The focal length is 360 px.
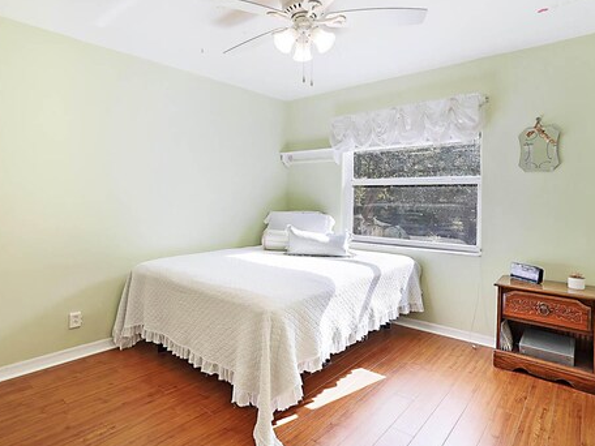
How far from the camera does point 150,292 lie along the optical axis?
261cm

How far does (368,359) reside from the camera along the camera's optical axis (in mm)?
2886

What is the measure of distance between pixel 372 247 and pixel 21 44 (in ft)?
11.0

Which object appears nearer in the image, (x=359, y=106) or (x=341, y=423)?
(x=341, y=423)

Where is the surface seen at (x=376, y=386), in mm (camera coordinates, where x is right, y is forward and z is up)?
(485, 2484, -1040)

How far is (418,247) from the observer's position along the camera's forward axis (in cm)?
360

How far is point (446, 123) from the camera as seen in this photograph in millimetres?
3228

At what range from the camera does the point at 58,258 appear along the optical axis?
7.97ft

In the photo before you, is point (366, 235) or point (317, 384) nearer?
point (317, 384)

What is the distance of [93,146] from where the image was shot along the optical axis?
256 centimetres

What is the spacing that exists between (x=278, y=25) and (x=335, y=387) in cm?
239

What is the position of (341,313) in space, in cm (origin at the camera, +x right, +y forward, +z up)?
(26, 243, -57)

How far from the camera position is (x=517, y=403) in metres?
2.39

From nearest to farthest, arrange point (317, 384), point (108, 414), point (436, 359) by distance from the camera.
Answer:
point (108, 414) < point (317, 384) < point (436, 359)

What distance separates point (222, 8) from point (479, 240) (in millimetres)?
2691

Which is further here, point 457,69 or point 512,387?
point 457,69

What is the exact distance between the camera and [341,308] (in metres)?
2.43

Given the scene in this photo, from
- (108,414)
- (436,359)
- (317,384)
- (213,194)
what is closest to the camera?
(108,414)

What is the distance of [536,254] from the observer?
3.01 metres

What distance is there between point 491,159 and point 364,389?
2070 mm

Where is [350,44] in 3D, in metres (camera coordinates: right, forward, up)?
(0.39, 2.74, 1.35)

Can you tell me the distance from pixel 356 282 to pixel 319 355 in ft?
2.03

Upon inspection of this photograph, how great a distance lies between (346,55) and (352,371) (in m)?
2.41
